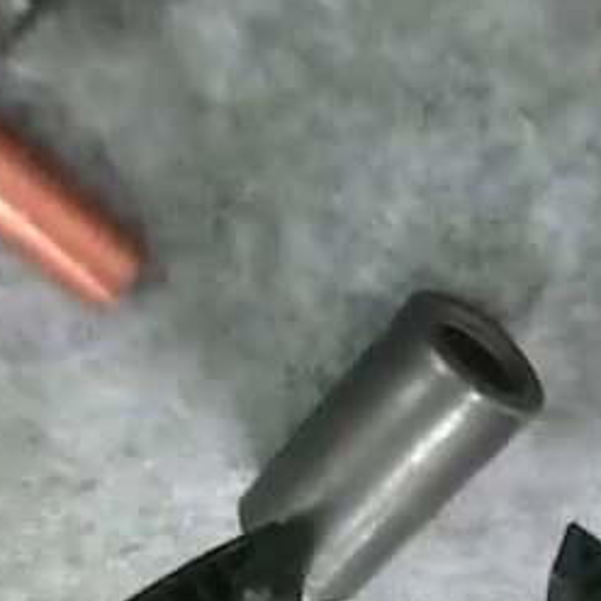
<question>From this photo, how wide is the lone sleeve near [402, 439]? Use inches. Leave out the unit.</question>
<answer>0.7</answer>
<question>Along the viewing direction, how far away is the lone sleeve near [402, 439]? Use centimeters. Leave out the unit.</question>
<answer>11.2</answer>
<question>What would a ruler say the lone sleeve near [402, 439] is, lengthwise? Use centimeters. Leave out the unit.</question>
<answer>3.0</answer>
